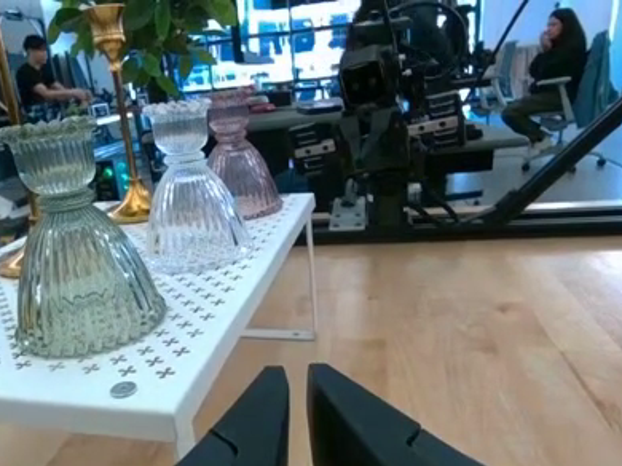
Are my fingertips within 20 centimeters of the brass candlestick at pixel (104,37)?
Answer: No.
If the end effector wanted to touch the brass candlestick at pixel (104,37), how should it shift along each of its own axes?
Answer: Left: 11.2 centimeters, up: 10.3 centimeters, forward: 32.0 centimeters.
